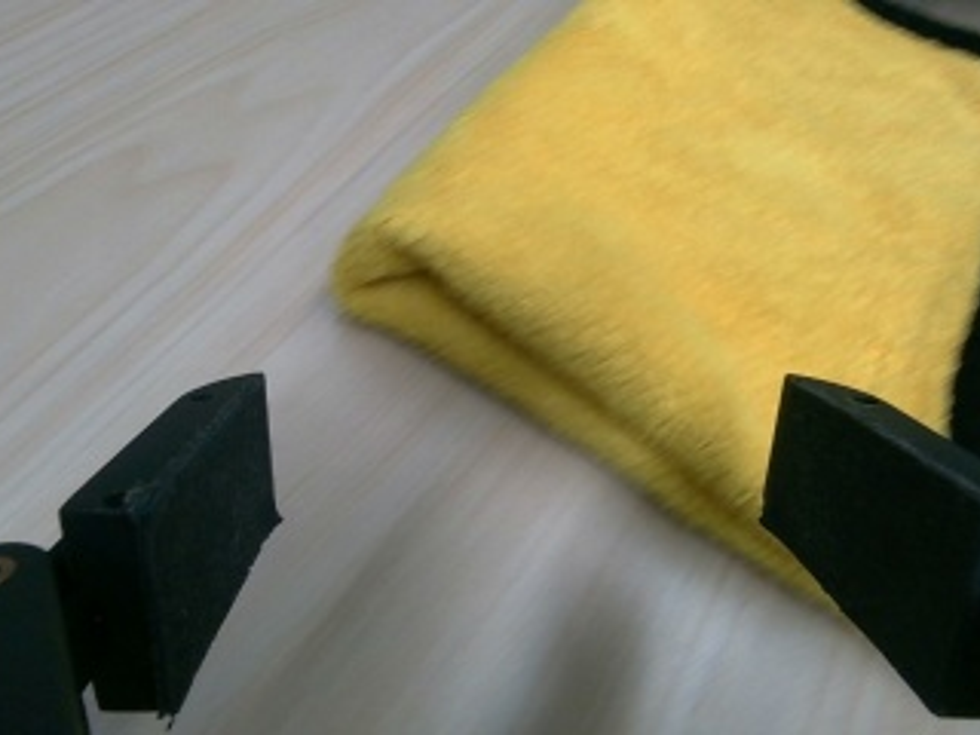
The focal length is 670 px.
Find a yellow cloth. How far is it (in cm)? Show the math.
Position in the image: (690, 222)
Edge pixels: (506, 76), (957, 354)
Span in the image = sqrt((957 - 506)**2 + (354 - 76)**2) = 530 px
Real span ~ 13.1 cm
Depth = focal length * real span / span in the image = 670 * 13.1 / 530 = 16.6 cm
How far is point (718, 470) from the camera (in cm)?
13.0
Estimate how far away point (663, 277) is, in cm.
15.0
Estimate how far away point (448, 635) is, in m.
0.12
